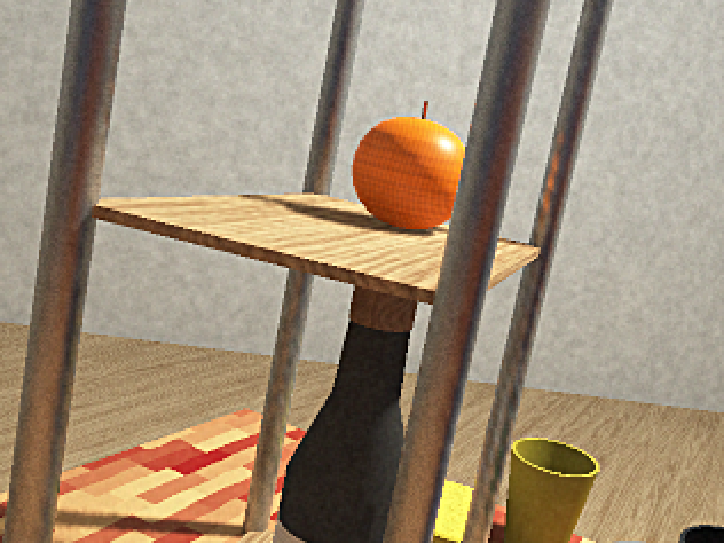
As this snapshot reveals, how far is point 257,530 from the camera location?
1.910ft

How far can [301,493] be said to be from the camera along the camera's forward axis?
0.36m

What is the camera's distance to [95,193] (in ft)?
1.07

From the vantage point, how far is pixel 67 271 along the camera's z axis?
32.7 cm

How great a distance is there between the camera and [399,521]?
11.32 inches
